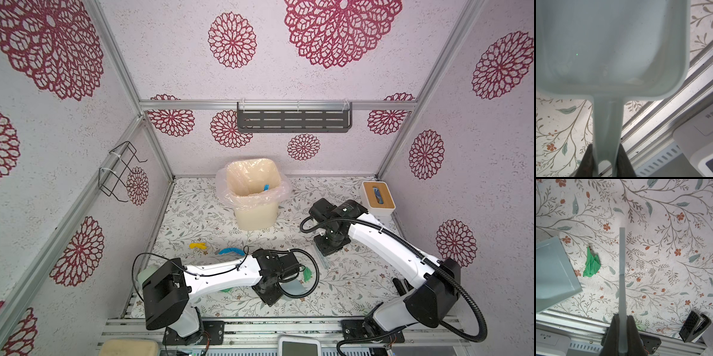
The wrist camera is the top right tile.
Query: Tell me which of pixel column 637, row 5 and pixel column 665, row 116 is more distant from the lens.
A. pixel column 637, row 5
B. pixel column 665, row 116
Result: B.
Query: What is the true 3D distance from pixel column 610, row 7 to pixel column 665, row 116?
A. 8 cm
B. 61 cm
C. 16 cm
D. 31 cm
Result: C.
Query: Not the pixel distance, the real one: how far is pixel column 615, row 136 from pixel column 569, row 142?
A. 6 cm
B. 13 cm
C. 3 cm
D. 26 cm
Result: B.
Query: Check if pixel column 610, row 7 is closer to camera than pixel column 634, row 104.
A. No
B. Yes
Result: B.
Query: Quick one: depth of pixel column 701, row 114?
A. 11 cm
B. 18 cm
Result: B.
